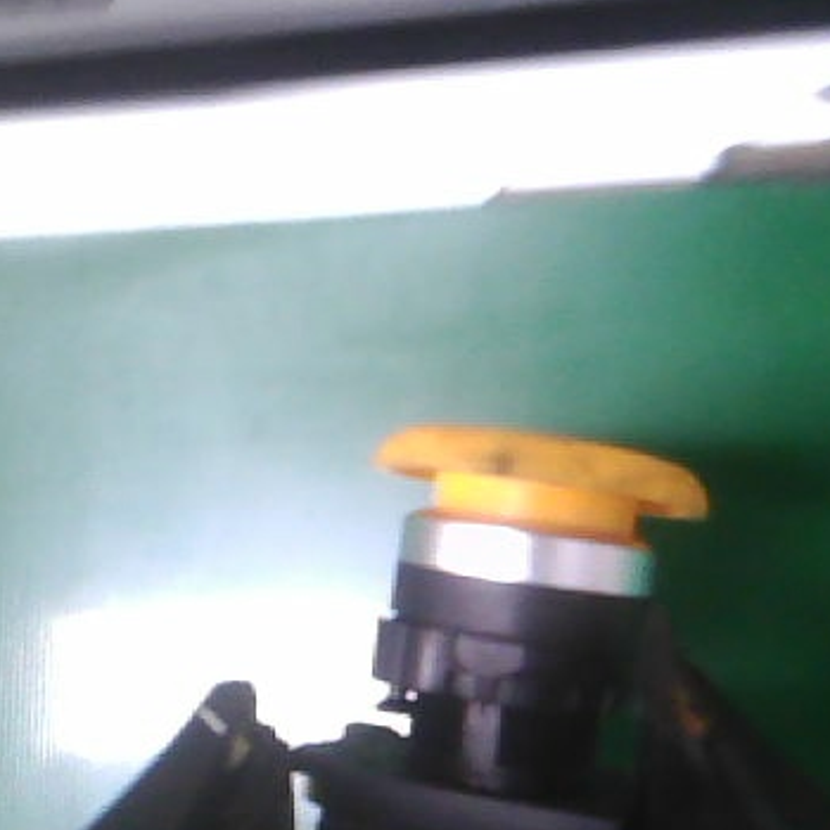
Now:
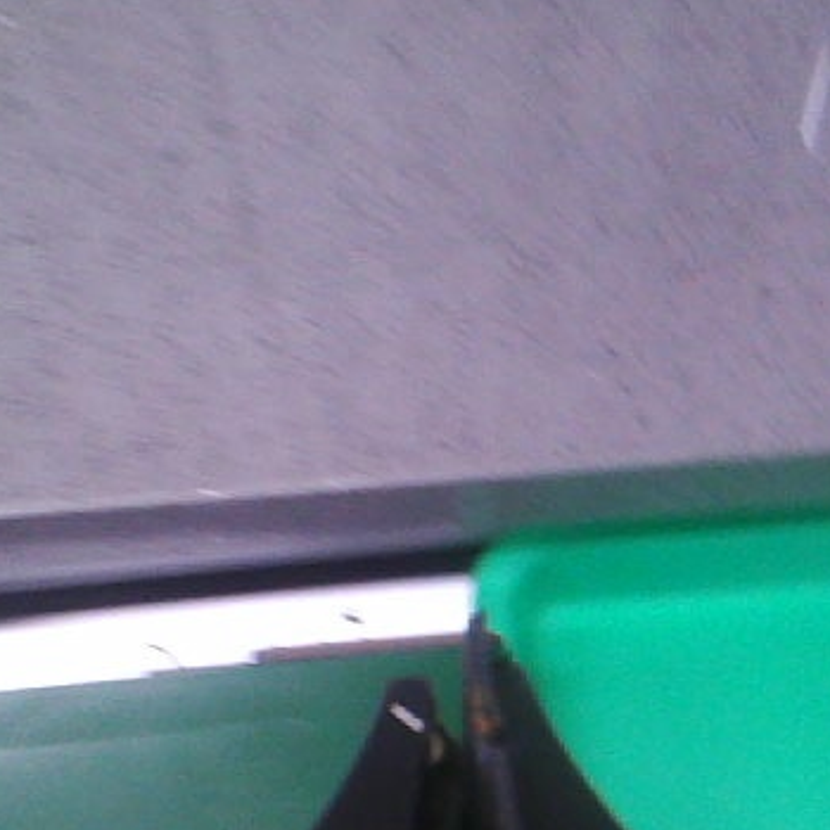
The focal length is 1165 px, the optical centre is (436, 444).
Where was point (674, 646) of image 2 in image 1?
out of view
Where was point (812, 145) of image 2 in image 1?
out of view
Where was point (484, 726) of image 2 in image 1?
on the gripper
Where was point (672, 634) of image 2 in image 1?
out of view
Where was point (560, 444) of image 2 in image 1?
out of view
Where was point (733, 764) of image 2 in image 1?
out of view
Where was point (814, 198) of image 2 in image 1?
out of view
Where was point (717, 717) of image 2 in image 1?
out of view
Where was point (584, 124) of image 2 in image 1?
out of view
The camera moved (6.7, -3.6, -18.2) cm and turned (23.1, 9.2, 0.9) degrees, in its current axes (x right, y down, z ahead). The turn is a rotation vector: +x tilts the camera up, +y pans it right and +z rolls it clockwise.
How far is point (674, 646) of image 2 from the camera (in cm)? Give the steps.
In image 1: out of view, so can't triangulate
Depth: about 44.0 cm
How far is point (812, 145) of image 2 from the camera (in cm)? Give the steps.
In image 1: out of view, so can't triangulate
Depth: about 44.6 cm
